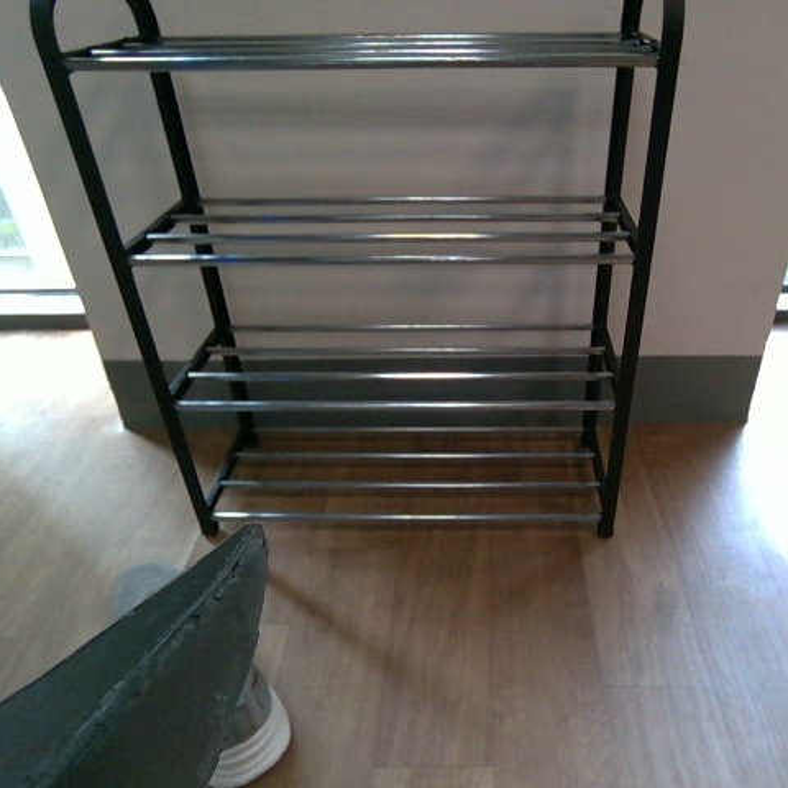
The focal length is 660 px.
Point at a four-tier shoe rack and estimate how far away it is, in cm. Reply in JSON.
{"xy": [426, 447], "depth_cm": 93.0}
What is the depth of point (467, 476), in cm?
88.2
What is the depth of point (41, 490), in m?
0.864
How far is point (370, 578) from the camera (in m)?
0.739
